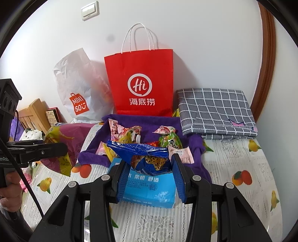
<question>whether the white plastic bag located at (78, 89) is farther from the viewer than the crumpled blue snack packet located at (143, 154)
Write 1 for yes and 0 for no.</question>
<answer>1</answer>
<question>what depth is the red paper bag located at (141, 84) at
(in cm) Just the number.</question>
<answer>36.3</answer>
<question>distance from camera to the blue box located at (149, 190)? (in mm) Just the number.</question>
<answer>198</answer>
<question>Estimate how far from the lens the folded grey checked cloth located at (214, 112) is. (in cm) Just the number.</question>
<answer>39.2</answer>
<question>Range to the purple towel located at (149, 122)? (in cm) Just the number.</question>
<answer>43.1</answer>
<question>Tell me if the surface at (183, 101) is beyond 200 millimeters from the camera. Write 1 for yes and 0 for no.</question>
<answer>1</answer>
